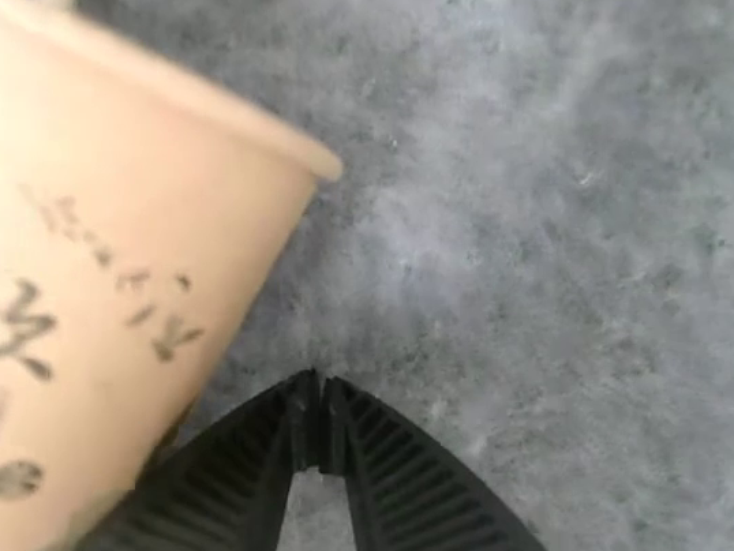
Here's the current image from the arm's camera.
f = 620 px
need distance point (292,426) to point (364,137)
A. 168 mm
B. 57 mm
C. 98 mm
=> B
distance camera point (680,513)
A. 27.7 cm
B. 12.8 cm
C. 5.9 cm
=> B
